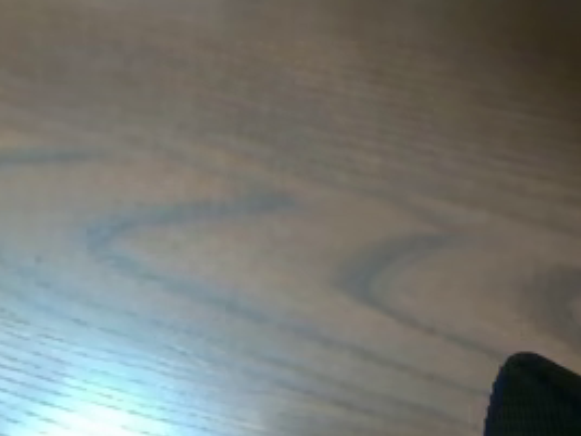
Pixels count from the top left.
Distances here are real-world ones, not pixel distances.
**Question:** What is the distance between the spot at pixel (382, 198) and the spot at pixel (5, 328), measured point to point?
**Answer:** 8.4 inches

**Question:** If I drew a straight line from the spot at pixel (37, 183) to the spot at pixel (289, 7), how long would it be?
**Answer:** 6.6 inches

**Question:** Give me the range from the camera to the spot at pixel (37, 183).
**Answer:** 14.7 inches

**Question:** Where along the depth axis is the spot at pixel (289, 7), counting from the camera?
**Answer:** 15.0 inches

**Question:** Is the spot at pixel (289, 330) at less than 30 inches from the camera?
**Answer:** Yes

